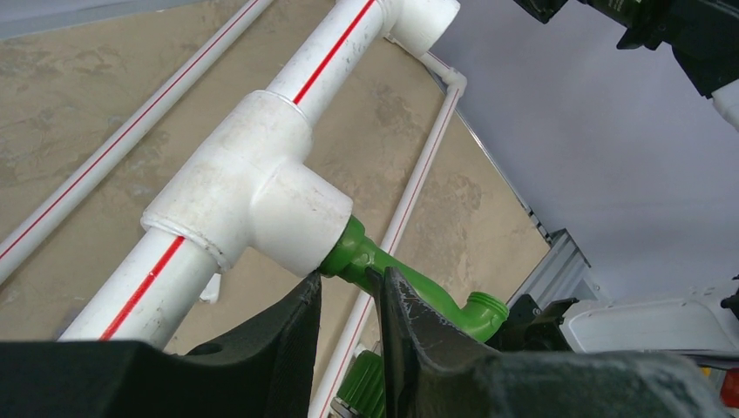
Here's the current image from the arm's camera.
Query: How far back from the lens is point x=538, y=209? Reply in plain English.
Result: Close to 806 millimetres.
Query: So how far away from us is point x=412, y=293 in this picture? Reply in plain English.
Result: About 114 millimetres from the camera.
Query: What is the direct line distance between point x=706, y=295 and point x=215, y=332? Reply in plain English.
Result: About 536 millimetres, straight-line.
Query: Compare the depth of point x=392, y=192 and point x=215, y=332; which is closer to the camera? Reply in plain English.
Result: Should be point x=215, y=332.
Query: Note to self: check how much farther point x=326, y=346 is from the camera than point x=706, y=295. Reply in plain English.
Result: It's 138 millimetres deeper.
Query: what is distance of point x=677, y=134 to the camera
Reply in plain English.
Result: That's 560 millimetres.
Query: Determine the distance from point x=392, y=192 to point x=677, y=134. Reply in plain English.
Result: Looks like 443 millimetres.
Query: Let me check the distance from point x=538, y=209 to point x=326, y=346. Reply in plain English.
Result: About 549 millimetres.
